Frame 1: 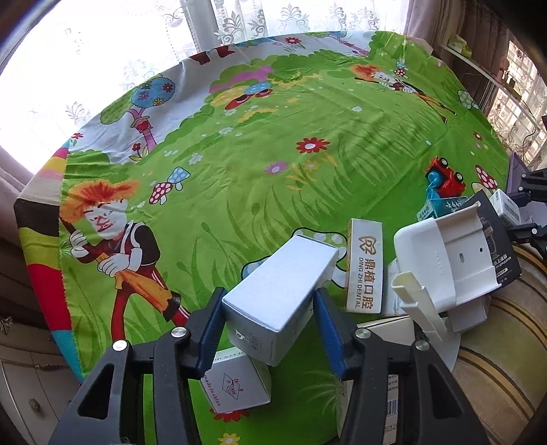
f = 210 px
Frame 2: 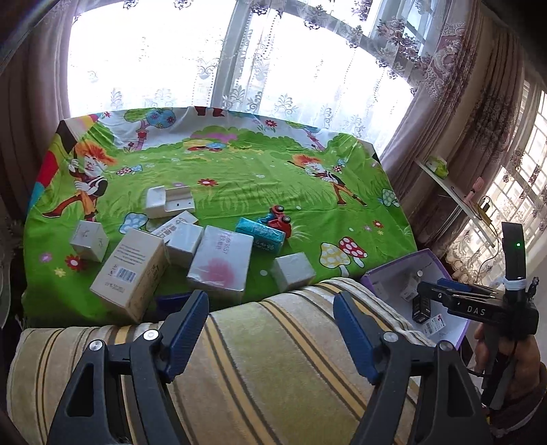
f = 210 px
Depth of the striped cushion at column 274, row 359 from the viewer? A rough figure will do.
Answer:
6in.
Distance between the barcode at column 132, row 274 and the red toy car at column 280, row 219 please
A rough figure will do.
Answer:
9in.
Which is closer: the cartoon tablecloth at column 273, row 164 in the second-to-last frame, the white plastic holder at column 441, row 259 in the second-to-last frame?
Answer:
The white plastic holder.
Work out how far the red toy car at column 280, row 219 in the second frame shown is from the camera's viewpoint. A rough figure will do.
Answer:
13in.
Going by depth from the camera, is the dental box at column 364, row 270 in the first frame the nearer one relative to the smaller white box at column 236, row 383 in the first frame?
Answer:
No.
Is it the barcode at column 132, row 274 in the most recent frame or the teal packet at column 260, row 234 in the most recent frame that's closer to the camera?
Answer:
The barcode.
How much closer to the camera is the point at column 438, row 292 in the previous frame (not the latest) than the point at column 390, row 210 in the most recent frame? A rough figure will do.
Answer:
17in.
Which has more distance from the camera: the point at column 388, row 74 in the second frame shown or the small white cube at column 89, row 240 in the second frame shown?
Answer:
The point at column 388, row 74 in the second frame shown.
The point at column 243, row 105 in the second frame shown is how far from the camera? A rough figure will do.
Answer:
26in.
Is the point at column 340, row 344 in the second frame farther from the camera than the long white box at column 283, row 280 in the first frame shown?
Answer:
Yes.
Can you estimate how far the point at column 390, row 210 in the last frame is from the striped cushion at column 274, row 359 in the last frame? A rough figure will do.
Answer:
21in.
